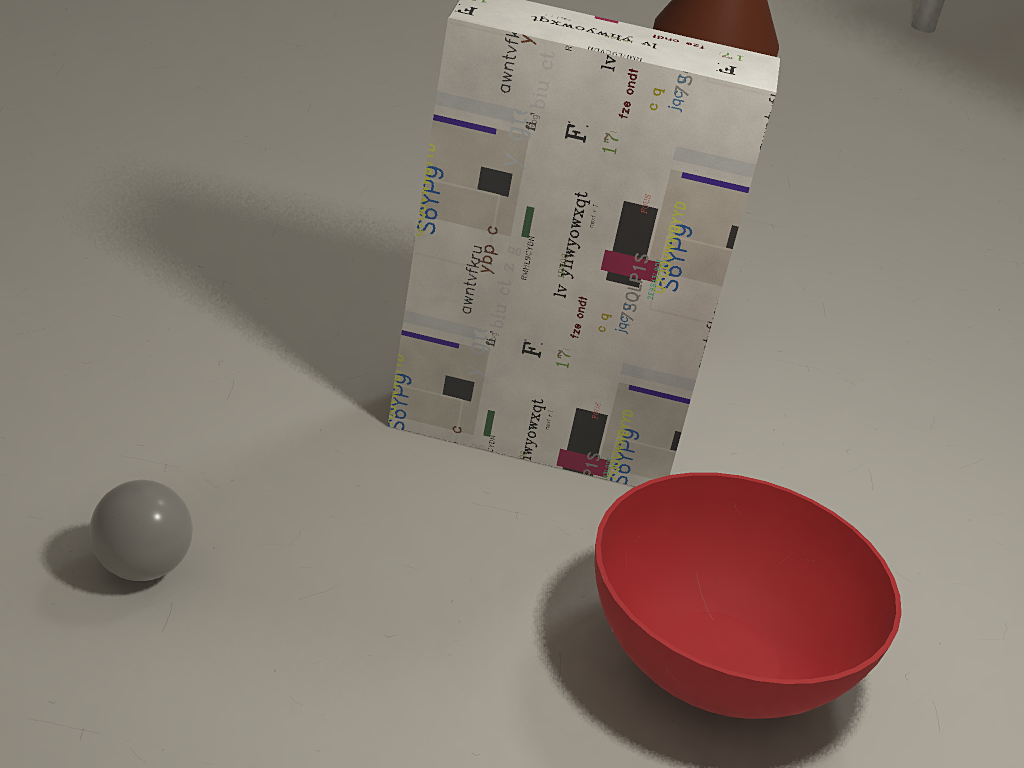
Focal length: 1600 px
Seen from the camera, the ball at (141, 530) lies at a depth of 0.87 m.
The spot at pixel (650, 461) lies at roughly 1.04 m from the camera.
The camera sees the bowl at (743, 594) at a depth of 0.97 m.
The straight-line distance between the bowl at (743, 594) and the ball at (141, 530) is 0.36 m.
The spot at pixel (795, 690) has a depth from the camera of 0.83 m.
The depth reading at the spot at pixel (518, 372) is 1.02 m.
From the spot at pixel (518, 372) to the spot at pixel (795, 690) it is 0.29 m.
